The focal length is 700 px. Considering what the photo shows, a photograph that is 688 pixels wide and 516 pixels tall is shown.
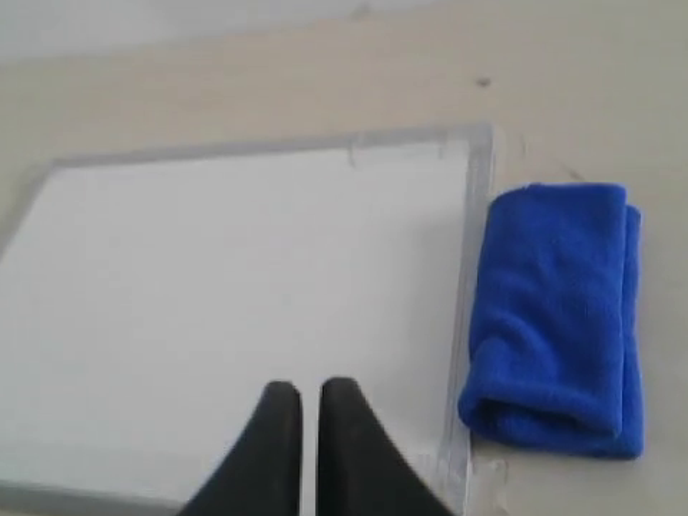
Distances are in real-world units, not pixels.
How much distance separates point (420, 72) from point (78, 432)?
0.39 m

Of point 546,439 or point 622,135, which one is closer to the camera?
point 546,439

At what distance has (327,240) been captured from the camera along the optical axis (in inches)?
19.64

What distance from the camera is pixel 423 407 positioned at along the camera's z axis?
0.39 m

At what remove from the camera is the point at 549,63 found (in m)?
0.56

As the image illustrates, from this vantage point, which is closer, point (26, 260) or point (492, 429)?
point (492, 429)

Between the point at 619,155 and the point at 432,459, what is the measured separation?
243 mm

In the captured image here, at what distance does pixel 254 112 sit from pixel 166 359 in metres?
0.26

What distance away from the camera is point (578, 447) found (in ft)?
1.15

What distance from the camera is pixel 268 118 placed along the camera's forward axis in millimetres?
618

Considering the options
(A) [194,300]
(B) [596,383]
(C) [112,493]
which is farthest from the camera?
(A) [194,300]

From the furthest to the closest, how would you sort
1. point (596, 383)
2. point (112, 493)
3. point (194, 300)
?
point (194, 300), point (112, 493), point (596, 383)

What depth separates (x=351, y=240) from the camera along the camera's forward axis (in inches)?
19.38

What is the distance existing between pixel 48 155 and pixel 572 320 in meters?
0.53

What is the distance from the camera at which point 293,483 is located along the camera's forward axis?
8.7 cm

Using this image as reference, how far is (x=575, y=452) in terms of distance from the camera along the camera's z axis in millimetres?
353

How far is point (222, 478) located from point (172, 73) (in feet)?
2.26

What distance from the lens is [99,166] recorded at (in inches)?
25.31

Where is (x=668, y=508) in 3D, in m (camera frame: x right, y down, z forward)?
(0.147, 0.113, 0.332)

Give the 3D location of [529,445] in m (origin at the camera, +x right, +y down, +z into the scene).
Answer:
(0.091, 0.092, 0.356)

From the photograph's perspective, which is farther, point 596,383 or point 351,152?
point 351,152

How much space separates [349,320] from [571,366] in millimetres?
143

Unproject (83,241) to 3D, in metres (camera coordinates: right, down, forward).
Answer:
(-0.215, -0.014, 0.576)
